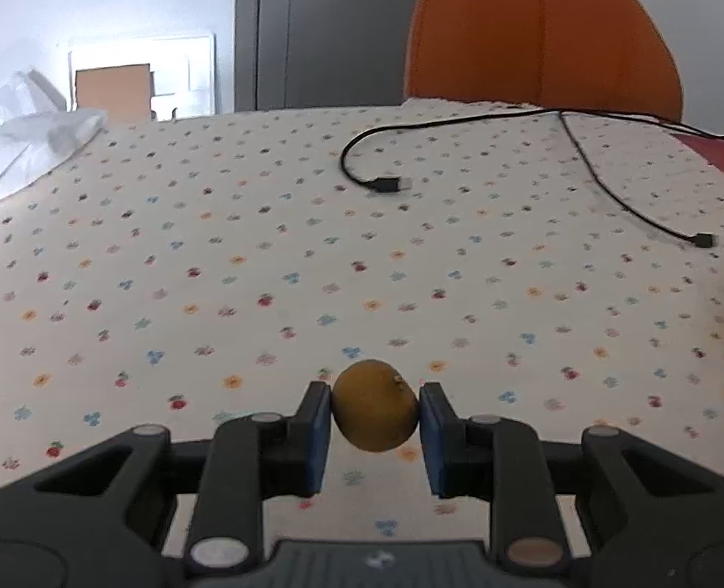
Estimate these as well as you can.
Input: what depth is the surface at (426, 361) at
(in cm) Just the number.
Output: 24.4
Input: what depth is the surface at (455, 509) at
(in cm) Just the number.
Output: 18.6
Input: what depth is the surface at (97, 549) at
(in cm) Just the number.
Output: 5.7
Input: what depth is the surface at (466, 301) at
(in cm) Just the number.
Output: 28.0
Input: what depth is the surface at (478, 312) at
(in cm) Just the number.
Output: 27.4
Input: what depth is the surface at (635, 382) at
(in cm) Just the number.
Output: 24.1
